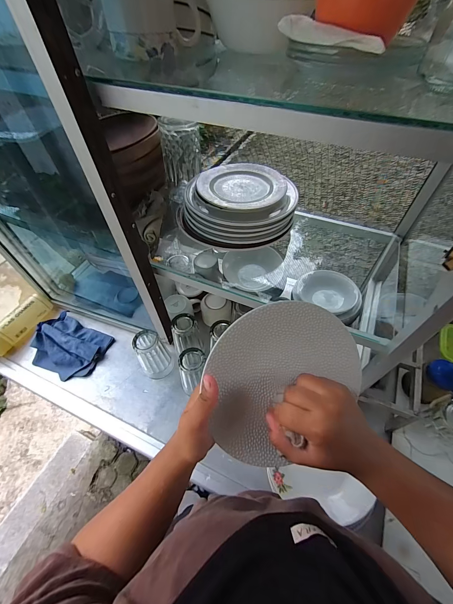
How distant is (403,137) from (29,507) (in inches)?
77.31

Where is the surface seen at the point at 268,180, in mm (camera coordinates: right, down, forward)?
(85, -244, 530)

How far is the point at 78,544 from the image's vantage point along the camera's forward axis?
30.0 centimetres

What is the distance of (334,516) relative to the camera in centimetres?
44.7

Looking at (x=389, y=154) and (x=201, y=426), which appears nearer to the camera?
(x=201, y=426)

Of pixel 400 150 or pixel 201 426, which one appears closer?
pixel 201 426

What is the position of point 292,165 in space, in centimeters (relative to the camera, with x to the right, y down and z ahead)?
(15.4, -31.9, 62.1)

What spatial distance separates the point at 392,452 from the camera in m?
0.288

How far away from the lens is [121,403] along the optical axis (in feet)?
2.009

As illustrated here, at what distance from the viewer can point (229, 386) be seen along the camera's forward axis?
30.9 cm

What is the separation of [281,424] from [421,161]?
22.91 inches

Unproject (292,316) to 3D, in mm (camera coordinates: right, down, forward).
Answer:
(78, 17, 312)

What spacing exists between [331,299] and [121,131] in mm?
623

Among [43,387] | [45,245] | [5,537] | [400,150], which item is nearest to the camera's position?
[400,150]

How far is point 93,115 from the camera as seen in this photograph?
292 millimetres

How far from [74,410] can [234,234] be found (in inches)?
21.06

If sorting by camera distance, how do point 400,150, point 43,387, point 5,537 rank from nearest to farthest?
point 400,150 < point 43,387 < point 5,537

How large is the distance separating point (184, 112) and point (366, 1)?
39.6 cm

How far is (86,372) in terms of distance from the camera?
65.4 centimetres

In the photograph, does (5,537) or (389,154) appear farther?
(5,537)

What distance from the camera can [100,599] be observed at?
0.767ft

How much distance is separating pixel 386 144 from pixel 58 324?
2.888 ft

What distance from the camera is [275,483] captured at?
1.544ft
